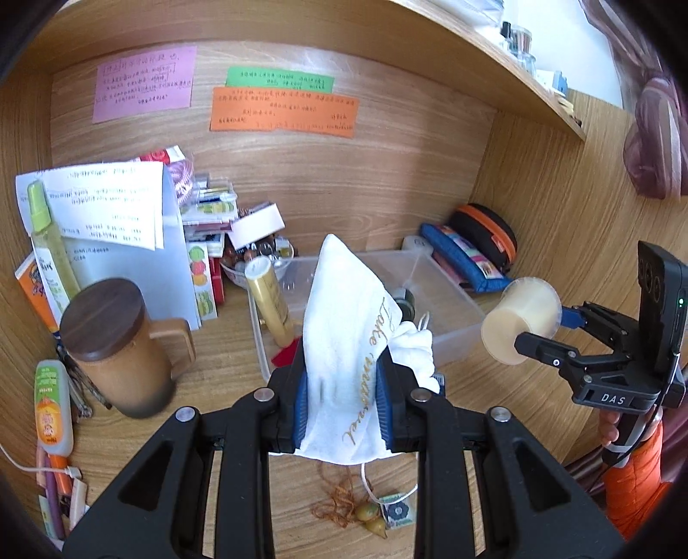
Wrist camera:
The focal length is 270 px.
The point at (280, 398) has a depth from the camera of 8 centimeters.
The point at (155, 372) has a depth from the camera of 18 centimeters.
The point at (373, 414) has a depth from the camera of 10 centimeters.
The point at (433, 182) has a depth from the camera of 48 centimeters.
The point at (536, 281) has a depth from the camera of 20 centimeters.
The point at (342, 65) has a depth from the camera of 28 centimeters.
